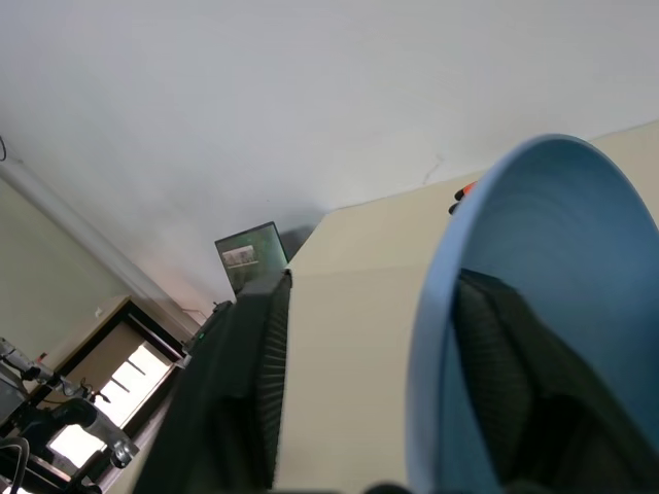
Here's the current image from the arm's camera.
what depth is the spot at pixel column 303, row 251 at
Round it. It's about 31 inches away.
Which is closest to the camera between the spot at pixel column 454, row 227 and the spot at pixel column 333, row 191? The spot at pixel column 454, row 227 is the nearer one.
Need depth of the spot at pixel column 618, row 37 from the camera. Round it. About 16 inches from the camera.
